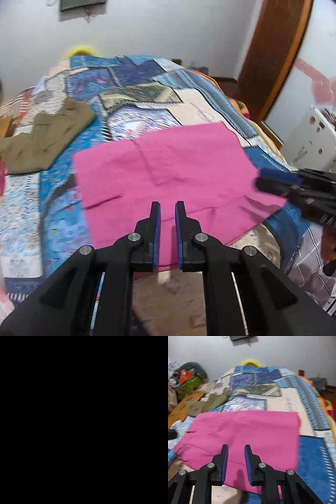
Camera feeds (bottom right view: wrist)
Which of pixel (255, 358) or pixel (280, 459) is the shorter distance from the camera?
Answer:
Pixel (280, 459)
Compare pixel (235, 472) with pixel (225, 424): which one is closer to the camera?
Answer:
Pixel (235, 472)
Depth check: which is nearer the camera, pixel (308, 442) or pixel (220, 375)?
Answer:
Pixel (308, 442)
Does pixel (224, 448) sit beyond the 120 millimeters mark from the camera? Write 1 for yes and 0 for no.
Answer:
0
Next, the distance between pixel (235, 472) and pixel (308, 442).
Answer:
Approx. 211 millimeters
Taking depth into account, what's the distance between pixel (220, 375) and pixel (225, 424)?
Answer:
Approx. 1602 millimeters
